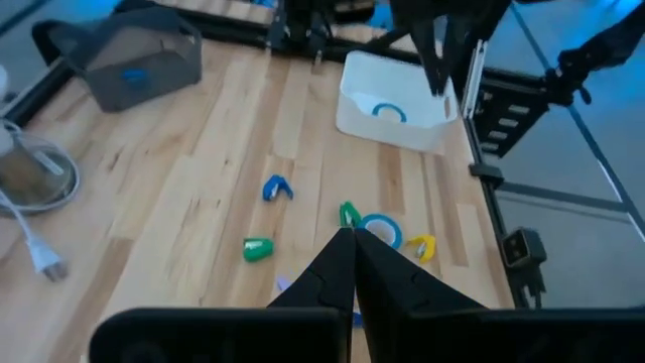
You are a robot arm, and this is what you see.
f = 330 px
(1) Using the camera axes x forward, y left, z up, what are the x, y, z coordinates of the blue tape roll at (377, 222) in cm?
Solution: [45.3, -7.3, -5.2]
